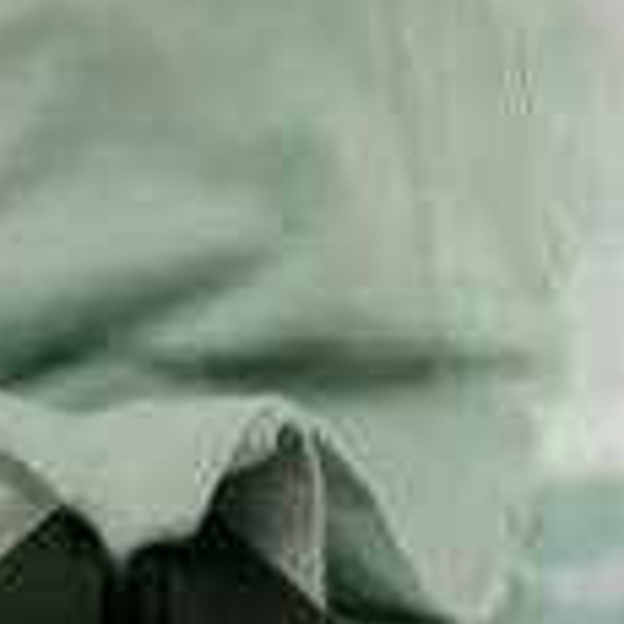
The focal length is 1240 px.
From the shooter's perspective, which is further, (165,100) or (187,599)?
(165,100)

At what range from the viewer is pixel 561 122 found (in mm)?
235

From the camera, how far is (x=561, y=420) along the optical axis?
24.0 cm

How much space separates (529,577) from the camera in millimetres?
244

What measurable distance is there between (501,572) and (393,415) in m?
0.035

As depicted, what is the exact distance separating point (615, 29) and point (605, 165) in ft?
0.078

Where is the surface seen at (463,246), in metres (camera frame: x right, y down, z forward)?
(0.029, -0.013, 0.245)

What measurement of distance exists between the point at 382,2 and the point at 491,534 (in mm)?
104

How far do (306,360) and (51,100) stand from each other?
7.9 centimetres

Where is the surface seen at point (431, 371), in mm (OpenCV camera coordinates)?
(23, 11, 247)

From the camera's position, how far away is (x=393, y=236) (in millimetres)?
248

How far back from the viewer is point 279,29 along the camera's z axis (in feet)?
0.829

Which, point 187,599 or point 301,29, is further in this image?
point 301,29

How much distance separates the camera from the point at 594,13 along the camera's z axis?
22.9 centimetres

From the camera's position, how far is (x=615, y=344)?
0.768ft

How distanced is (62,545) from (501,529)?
10.9 cm

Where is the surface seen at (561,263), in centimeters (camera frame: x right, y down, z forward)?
(4.5, -0.9, 23.8)

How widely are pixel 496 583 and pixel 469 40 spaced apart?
10.3cm

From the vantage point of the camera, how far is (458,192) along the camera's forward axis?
9.65 inches

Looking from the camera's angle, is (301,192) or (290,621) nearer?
(290,621)

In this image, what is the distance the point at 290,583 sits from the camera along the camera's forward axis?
153 mm
